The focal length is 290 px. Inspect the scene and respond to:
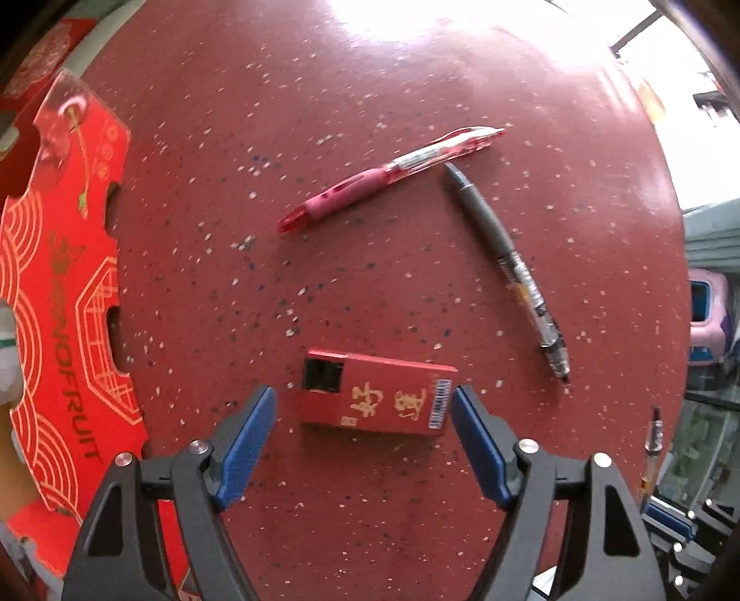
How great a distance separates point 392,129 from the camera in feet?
0.397

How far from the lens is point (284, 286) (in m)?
0.118

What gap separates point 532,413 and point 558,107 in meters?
0.214

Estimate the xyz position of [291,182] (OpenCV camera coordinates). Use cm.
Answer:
(-3.3, -6.1, 11.8)

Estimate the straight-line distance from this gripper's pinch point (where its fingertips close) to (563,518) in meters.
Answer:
0.193

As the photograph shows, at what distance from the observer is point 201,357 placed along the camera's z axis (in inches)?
4.53

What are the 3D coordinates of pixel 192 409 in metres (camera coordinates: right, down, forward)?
(-0.083, 0.045, 0.115)

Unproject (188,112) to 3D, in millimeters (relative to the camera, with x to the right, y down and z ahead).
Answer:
(-104, -120, 112)

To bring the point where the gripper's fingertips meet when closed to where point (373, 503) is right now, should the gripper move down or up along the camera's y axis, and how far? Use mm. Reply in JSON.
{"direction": "down", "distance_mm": 60}

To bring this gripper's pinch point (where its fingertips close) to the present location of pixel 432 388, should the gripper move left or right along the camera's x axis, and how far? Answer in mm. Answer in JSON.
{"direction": "right", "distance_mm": 29}

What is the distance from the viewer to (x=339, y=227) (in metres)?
0.119

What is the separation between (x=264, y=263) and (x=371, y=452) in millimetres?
98

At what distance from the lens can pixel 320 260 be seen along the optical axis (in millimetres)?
119

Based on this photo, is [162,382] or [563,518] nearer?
[162,382]

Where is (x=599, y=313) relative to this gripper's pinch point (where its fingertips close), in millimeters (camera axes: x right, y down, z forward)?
(144, -36, 0)

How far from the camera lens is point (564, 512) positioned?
0.133 m

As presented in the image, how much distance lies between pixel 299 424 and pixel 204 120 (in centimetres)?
16.9

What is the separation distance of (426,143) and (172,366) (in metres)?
0.167

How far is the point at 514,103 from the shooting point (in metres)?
0.127

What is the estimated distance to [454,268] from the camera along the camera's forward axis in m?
0.123

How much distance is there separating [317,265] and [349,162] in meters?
0.052

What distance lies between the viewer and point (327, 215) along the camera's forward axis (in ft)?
0.387

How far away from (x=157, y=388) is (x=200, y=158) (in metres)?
0.120
